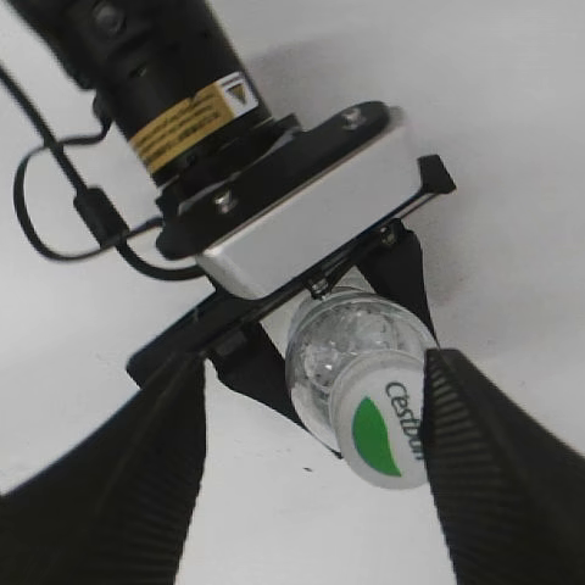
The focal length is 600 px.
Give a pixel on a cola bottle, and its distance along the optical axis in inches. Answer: cola bottle not found
